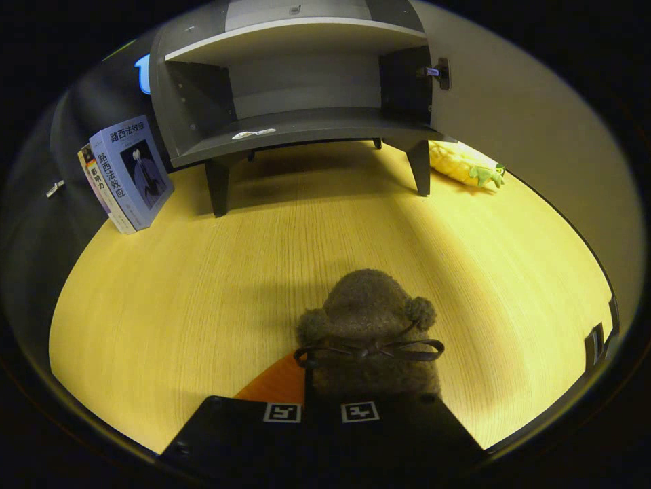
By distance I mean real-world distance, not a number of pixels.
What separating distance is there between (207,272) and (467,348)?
0.995 ft

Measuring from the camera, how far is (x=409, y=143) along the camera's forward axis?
0.909ft

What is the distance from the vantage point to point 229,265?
25.5cm

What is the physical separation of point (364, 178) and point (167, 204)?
1.361 feet

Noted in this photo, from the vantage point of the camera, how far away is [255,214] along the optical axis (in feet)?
1.08

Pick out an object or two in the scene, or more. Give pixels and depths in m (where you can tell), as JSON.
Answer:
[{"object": "yellow pineapple-like plush toy", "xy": [464, 164], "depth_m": 0.325}, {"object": "thin dark bow", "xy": [369, 350]}, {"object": "tabletop", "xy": [169, 299], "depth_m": 0.220}, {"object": "fuzzy brown shoe", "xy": [369, 319], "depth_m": 0.121}]

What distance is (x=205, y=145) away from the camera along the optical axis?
23.8 centimetres

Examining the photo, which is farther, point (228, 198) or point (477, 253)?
point (228, 198)

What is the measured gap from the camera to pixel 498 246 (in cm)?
23.5

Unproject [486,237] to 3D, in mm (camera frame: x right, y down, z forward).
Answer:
(222, -14, 248)

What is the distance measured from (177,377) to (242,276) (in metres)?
0.16

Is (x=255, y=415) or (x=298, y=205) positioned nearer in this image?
(x=255, y=415)

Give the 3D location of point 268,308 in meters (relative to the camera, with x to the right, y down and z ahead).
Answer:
(-0.057, 0.073, 0.207)

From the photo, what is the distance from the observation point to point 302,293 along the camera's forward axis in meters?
0.22

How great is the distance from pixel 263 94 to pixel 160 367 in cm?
59.6

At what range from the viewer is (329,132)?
0.745 ft

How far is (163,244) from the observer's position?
29.5 cm

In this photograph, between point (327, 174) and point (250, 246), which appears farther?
point (327, 174)
